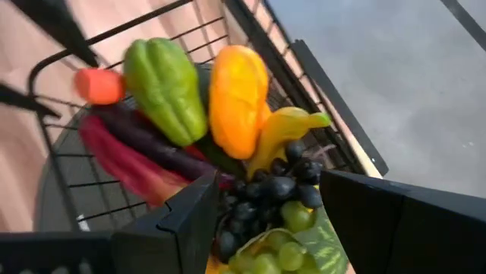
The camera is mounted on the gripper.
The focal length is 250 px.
[request] What is the depth gap between the gripper fingertips and the dark grapes at <270, 193>, along the approach direction only? Roughly is fine. Spell it out.
[reply] eighty-one millimetres
[request] How far up or down in the gripper frame must the TCP shift to be aligned with the dark grapes at <270, 193>? Roughly is fine. Spell it out.
[reply] down sixty-one millimetres
